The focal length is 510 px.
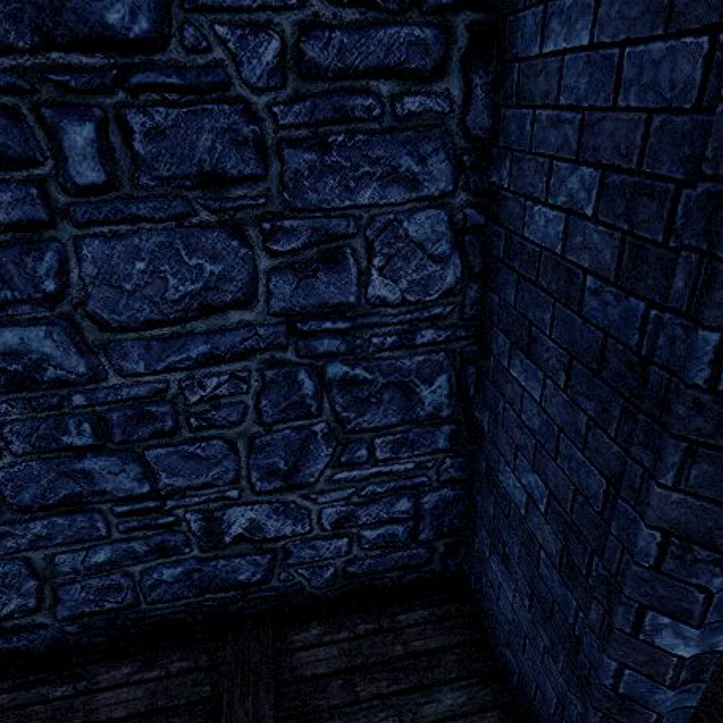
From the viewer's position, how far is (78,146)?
2399 mm

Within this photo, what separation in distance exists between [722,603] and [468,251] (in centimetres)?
201

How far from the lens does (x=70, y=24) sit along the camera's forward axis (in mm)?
2197

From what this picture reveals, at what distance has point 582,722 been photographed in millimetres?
2381

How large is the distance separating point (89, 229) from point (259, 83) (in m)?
1.10

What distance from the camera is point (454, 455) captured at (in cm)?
361

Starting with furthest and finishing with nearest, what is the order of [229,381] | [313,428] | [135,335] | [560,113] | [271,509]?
[271,509] > [313,428] > [229,381] > [135,335] > [560,113]

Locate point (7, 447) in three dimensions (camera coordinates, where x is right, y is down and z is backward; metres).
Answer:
(-2.07, 0.51, -3.01)

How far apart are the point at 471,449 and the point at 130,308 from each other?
7.77 feet

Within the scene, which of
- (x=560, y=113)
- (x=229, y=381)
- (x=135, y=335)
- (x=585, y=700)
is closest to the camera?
(x=560, y=113)

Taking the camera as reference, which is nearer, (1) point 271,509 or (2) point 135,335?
(2) point 135,335

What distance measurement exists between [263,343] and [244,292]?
323 mm

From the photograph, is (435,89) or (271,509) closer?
(435,89)

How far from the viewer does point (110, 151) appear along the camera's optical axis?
243 centimetres

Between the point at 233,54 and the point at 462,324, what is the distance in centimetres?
186

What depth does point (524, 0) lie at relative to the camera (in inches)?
86.4

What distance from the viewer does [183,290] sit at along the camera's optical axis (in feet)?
9.10

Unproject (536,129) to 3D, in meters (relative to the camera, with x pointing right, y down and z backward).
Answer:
(0.77, -1.01, -2.21)

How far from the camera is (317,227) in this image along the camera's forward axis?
274cm

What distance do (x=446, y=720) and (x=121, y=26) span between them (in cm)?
421

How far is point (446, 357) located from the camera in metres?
3.23

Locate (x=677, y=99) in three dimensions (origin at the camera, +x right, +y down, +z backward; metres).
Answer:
(0.90, -0.75, -1.44)

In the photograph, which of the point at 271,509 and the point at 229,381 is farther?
the point at 271,509
